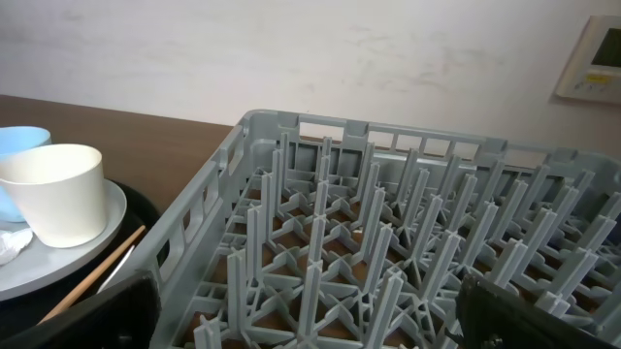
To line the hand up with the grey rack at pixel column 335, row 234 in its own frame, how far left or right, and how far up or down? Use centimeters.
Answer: 2.9 cm right, then 13.7 cm down.
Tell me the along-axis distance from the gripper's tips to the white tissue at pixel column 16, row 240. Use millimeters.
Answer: 184 mm.
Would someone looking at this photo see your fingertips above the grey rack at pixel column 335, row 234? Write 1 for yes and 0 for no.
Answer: 0.
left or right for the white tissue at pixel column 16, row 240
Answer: Left.
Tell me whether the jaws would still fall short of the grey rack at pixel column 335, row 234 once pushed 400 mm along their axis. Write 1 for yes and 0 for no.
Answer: 0
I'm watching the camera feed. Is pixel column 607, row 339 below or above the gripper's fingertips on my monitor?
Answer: Below.
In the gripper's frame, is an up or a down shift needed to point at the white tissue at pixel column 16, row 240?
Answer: Down.
